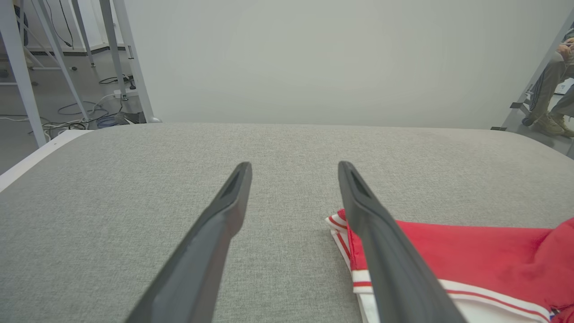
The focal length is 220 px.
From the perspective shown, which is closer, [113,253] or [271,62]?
[113,253]

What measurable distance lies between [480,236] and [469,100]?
64.2 cm

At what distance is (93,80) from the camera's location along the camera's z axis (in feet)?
5.750

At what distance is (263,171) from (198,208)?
0.100m

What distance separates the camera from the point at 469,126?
0.742 m

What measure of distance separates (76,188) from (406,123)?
830 millimetres

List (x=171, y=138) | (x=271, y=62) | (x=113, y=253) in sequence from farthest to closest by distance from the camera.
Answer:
(x=271, y=62)
(x=171, y=138)
(x=113, y=253)

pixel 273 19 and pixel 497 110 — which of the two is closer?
pixel 273 19

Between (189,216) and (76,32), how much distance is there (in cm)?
311.7

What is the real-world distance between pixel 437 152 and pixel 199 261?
451 millimetres

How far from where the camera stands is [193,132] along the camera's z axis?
1.351 ft

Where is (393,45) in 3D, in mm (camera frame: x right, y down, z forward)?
(294, -299, 593)

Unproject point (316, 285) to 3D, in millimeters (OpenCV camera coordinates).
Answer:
(27, 118, 193)

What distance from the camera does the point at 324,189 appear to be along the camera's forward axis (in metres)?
0.291

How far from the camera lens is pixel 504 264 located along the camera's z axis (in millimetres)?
211

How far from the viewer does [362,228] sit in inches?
3.09

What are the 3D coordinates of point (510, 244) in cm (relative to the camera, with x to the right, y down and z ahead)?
(24.9, 10.1, 22.8)

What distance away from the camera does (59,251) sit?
20.1 cm

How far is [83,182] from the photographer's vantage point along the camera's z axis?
11.04 inches

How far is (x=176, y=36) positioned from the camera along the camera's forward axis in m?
0.575

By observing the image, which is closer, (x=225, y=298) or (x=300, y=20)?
(x=225, y=298)

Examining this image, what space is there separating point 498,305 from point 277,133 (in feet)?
1.173

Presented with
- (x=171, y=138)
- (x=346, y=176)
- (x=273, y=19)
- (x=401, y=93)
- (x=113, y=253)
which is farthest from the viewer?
(x=401, y=93)
